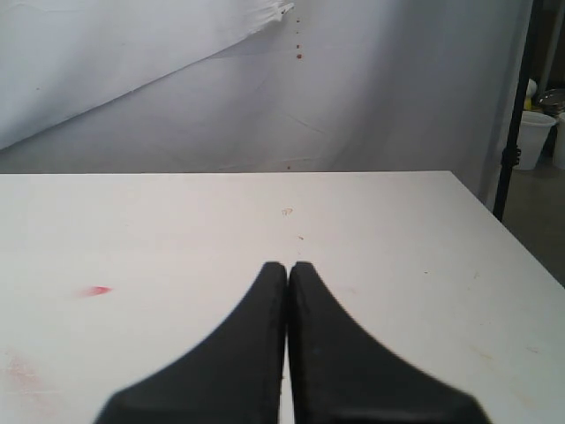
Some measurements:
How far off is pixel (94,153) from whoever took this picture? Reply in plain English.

I'd say 38.1 inches.

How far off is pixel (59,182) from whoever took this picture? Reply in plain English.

I'd say 26.0 inches.

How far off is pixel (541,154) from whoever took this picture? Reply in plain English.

I'd say 112.6 inches.

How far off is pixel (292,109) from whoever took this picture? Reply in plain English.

I'd say 37.7 inches.

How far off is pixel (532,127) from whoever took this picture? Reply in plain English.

I'd say 101.5 inches.

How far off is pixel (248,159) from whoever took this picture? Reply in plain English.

I'd say 39.4 inches.

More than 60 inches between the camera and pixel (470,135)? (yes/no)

No

